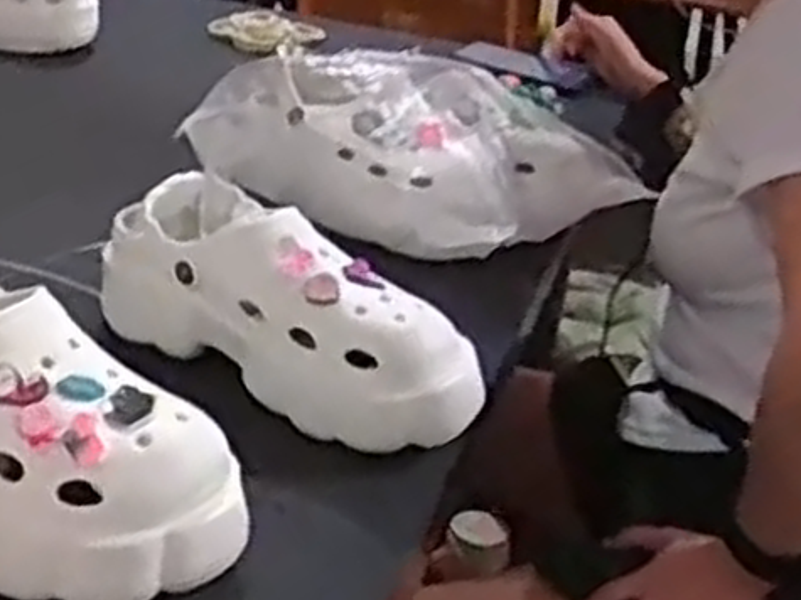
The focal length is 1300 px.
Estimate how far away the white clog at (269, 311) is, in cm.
81.8
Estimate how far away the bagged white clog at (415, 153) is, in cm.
111.8
